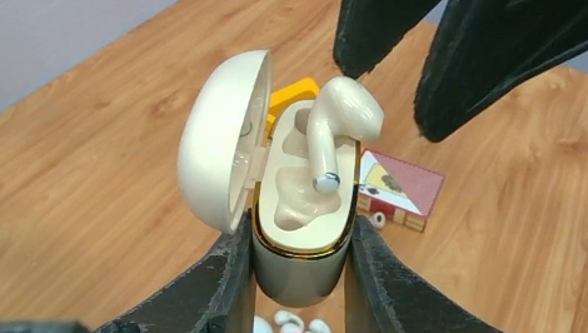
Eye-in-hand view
Prompt: I'd like the distance from the camera to pixel <372, 235>. Give it in millimetres.
Response: 128 millimetres, roughly.

Prompt: For this image, determine the depth of pixel <56, 294>. Give it in millimetres.
Response: Close to 471 millimetres.

Prompt: What's the distance between pixel <372, 235> and pixel <212, 135> in millimetres?
Response: 46 millimetres

